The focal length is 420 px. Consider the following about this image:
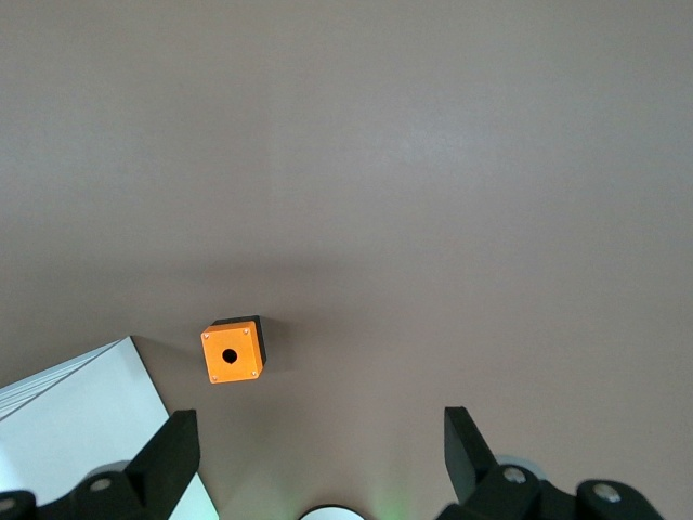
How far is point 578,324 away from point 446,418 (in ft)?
1.971

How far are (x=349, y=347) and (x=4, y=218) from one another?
566 mm

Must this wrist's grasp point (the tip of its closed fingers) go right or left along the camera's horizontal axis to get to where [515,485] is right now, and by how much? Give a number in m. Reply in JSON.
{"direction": "right", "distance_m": 0.051}

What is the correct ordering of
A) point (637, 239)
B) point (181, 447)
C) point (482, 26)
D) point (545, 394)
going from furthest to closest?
1. point (545, 394)
2. point (637, 239)
3. point (482, 26)
4. point (181, 447)

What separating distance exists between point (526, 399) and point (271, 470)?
438 mm

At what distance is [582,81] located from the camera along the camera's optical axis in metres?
0.590

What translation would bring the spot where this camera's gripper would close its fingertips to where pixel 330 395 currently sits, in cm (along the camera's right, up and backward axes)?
(-1.8, -15.7, -51.2)

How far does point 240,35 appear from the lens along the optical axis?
0.589 metres

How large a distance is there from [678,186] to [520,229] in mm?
237

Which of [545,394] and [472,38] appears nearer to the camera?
[472,38]

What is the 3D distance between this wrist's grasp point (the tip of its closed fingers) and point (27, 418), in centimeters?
43.4

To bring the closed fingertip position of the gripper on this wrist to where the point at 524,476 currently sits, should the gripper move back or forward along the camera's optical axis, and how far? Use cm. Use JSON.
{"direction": "back", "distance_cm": 6.1}

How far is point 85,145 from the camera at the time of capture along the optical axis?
0.618 m

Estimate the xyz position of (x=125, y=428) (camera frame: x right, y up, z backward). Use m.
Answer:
(-0.307, -0.229, -0.569)

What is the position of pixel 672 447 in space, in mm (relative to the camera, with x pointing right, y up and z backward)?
(530, -304, -679)

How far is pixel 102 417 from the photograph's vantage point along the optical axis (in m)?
0.536

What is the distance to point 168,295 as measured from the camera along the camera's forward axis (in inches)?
25.71

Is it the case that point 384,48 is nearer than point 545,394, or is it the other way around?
point 384,48

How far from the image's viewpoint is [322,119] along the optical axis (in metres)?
0.605

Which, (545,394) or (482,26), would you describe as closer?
(482,26)

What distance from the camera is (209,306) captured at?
2.150 feet

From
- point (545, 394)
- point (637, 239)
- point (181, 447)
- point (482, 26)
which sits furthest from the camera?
point (545, 394)

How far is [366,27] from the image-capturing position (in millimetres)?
584

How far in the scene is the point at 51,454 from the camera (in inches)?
17.47

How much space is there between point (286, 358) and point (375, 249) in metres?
0.223

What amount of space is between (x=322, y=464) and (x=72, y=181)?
59.6cm

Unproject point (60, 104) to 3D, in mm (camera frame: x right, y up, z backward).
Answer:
(-423, 231, -608)
